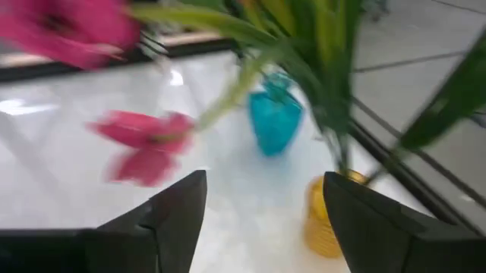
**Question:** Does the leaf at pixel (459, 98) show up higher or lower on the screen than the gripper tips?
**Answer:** higher

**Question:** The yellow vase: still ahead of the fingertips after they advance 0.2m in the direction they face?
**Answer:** nope

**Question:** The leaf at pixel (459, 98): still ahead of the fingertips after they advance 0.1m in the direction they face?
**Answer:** nope

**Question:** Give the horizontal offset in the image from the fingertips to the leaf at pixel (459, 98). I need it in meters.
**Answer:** right 0.109m

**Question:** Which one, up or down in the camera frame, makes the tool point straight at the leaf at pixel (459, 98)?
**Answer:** up

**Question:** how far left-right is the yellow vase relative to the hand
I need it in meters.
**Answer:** right 0.068m

